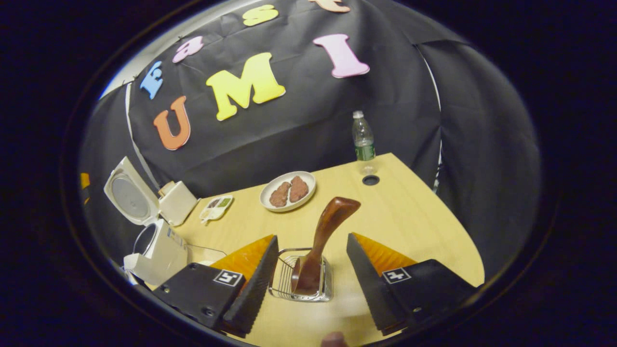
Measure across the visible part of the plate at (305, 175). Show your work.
True size ≈ 20.0 cm
Opposite edges: (261, 203), (315, 180)
Apparent size = √((315 − 261)² + (203 − 180)²) = 59 px
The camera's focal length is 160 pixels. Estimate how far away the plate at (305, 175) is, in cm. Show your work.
Depth = focal length × true size / apparent size = 160 × 20.0 / 59 = 54.2 cm
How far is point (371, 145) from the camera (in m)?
0.425
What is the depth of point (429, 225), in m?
0.233
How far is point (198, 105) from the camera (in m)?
0.554
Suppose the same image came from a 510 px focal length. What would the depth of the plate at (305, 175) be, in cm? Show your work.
Depth = focal length × true size / apparent size = 510 × 20.0 / 59 = 172.9 cm
